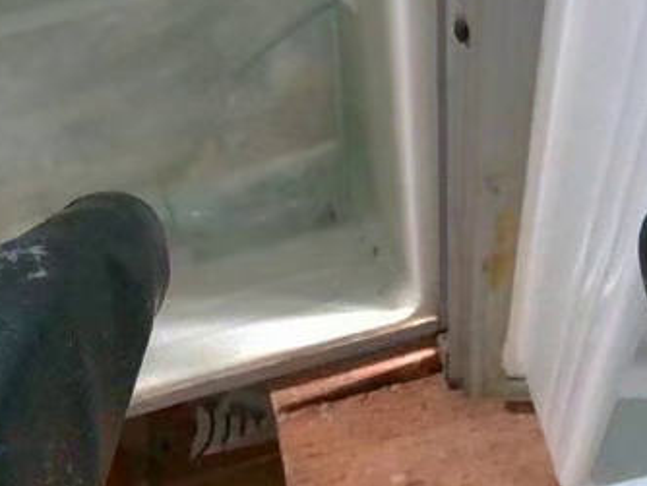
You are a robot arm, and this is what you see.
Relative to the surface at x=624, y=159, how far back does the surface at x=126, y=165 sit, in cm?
26.1 centimeters
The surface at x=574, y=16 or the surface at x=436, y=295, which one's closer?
The surface at x=574, y=16
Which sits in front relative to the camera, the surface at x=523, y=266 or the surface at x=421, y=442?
The surface at x=523, y=266
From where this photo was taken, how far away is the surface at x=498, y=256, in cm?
37.6 centimeters
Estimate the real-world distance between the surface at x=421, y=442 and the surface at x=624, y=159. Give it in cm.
33.9 centimeters
